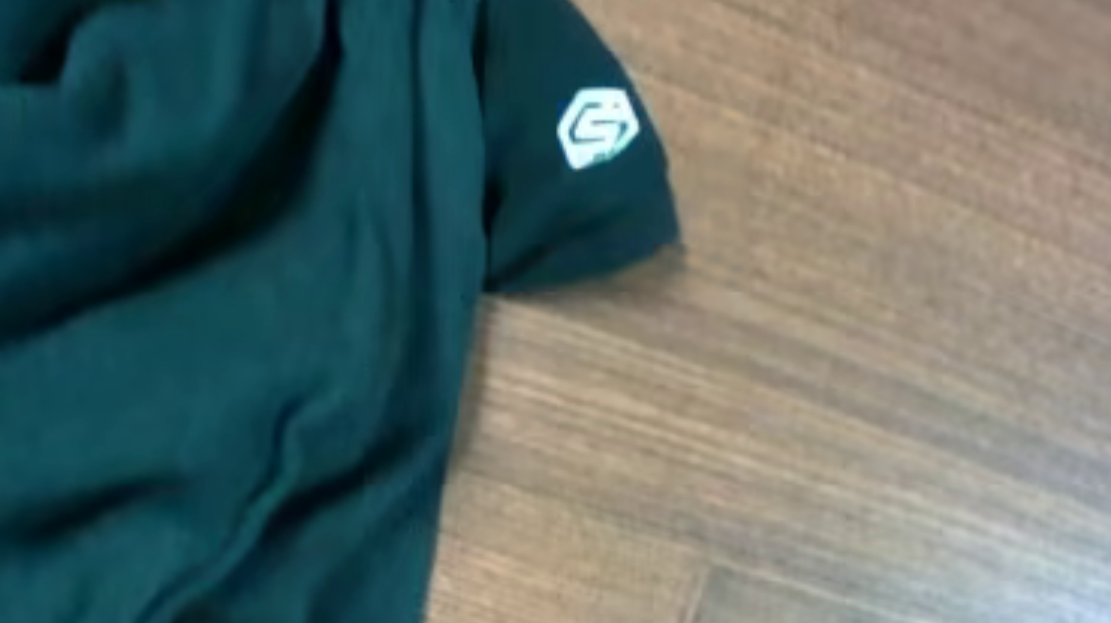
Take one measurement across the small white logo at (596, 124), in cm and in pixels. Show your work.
Physical size ≈ 1.7 cm
Edges: (562, 138), (632, 111)
Apparent size = √((632 - 562)² + (138 - 111)²) = 75 px
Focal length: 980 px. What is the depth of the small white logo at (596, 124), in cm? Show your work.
Depth = focal length × physical size / apparent size = 980 × 1.7 / 75 = 22.2 cm
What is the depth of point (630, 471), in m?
0.237
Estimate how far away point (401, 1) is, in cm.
19.4
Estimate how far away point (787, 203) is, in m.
0.251
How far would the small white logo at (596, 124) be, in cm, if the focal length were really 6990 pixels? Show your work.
Depth = focal length × physical size / apparent size = 6990 × 1.7 / 75 = 158.4 cm
